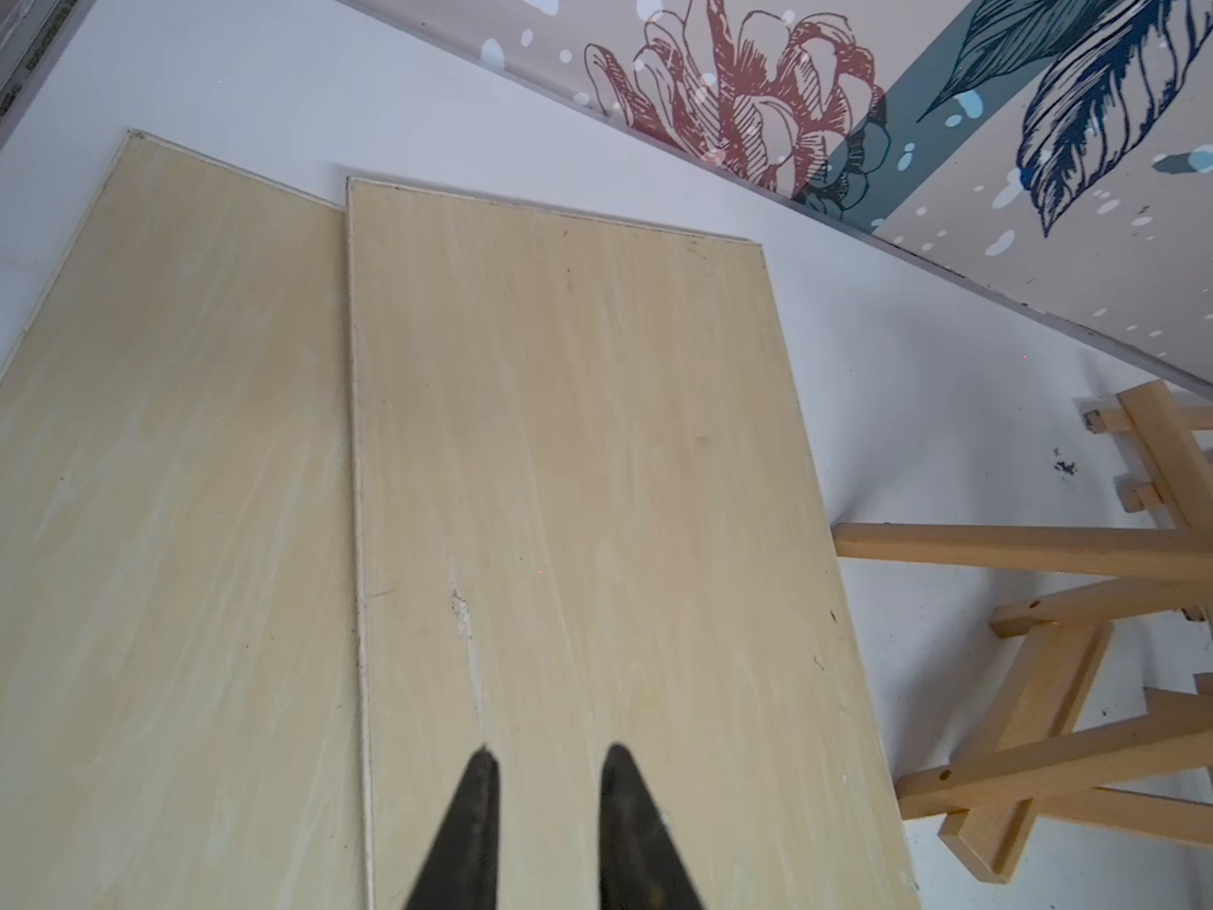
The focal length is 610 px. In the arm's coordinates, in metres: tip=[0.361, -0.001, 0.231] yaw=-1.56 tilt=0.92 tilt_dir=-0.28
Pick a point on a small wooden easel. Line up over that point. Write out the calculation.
Small wooden easel: pixel (1092, 546)
Going straight down, the gripper lands at: (381, 730)
Error right in the picture ≈ 0.301 m
Error up in the picture ≈ 0.073 m
Picture right, in the arm's axes = (cos(yaw), sin(yaw)) = (cos(-1.56), sin(-1.56)) = (0.011, -1.000)
Picture up, in the arm's axes = (-sin(yaw), cos(yaw)) = (1.000, 0.011)
Move = error right · picture right + error up · picture up = 0.301 · (0.011, -1.000) + 0.073 · (1.000, 0.011) = (0.076, -0.300) m
Target = tip + move = (0.361, -0.001) + (0.076, -0.300) = (0.437, -0.301) m
Distance to move = √(0.076² + (-0.300)²) = 0.309 m
Lined up before moving (within 0.02 m)? 0.309 ≥ 0.02, so no
